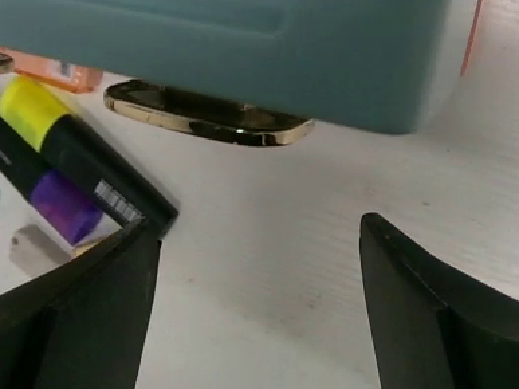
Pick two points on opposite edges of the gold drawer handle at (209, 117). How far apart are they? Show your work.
Real size ≈ 3.9 cm
Opposite edges: (105, 94), (300, 138)
Apparent size = √((300 - 105)² + (138 - 94)²) = 200 px
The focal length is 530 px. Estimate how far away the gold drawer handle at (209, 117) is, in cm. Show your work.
Depth = focal length × real size / apparent size = 530 × 3.9 / 200 = 10.3 cm
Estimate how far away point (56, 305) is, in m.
0.085
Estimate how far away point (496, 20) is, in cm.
18.2
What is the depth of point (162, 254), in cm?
26.2
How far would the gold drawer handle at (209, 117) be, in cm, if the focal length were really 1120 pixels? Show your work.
Depth = focal length × real size / apparent size = 1120 × 3.9 / 200 = 21.8 cm
